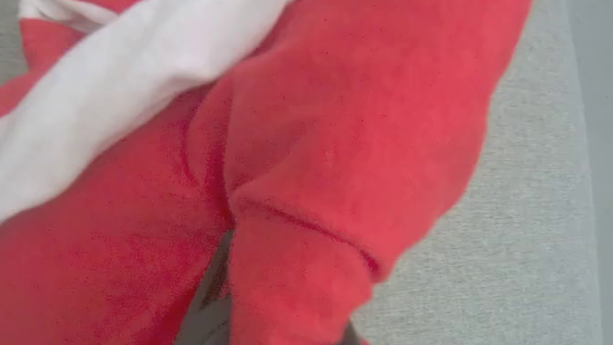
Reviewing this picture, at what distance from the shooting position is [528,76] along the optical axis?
269 mm

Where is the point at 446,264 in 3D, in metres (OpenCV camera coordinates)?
(0.064, 0.043, 0.216)

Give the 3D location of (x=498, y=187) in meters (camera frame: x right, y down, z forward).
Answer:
(0.096, 0.008, 0.241)

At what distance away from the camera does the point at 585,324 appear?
25.4 centimetres

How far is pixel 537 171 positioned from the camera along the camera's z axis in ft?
0.843

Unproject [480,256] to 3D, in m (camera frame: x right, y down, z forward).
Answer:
(0.083, 0.041, 0.227)

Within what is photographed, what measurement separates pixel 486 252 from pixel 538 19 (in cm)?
14.8

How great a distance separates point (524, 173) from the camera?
252mm

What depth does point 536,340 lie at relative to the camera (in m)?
0.235

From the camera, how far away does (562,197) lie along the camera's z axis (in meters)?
0.264

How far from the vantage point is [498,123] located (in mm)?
250

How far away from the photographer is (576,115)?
286 mm

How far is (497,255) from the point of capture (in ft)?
0.762
